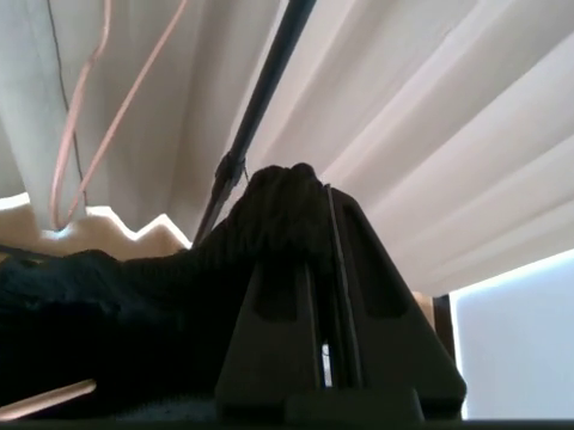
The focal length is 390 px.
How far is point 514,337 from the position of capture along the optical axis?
47.72 inches

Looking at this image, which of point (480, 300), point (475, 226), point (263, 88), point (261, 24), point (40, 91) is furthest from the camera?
point (480, 300)

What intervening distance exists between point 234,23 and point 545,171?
0.68 metres

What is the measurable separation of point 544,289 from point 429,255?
359 mm

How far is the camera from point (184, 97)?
0.81 metres

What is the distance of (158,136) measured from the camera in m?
0.90

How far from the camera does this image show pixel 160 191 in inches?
43.90

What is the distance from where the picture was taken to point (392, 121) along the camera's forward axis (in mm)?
721

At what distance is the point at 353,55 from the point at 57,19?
0.48 metres

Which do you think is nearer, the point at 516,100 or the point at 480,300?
the point at 516,100

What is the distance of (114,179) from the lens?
103.4 centimetres

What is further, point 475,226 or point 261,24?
point 475,226

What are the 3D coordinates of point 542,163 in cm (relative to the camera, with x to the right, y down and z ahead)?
(51.1, -10.4, 75.7)

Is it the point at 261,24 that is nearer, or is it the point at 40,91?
the point at 261,24

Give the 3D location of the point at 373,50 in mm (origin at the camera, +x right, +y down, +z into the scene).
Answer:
(133, -251, 581)

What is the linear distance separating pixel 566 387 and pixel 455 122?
858mm

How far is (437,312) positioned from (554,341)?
502 millimetres

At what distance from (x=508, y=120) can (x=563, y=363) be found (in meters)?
0.80

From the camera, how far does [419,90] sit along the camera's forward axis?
64.2 cm

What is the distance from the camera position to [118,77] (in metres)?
0.73

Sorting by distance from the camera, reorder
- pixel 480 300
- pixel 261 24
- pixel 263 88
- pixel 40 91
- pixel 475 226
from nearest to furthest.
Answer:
pixel 263 88 → pixel 261 24 → pixel 40 91 → pixel 475 226 → pixel 480 300

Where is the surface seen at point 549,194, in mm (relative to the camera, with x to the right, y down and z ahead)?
(590, -47, 849)

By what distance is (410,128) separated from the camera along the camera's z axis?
0.73 meters
